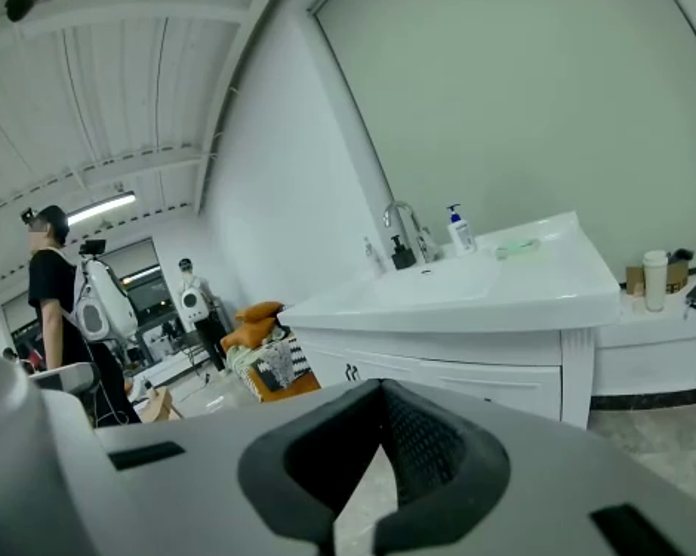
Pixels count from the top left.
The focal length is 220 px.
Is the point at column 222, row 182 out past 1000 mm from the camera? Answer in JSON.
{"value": true}
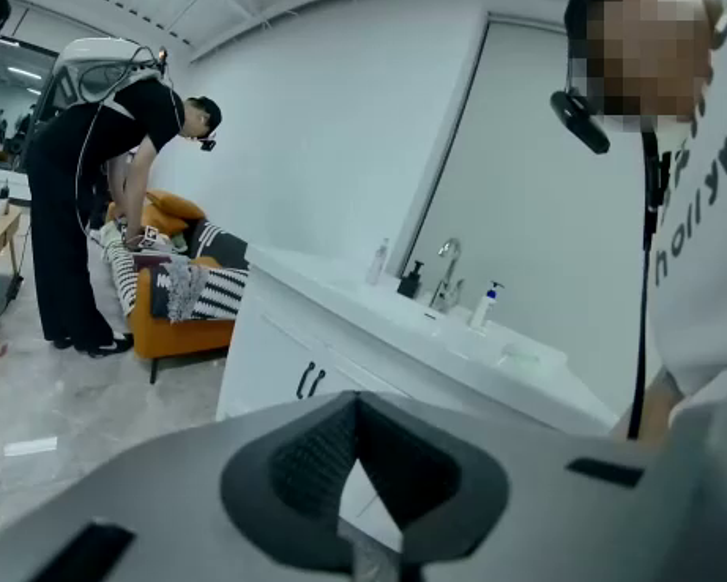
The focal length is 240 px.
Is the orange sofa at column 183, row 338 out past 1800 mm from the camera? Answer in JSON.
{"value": false}
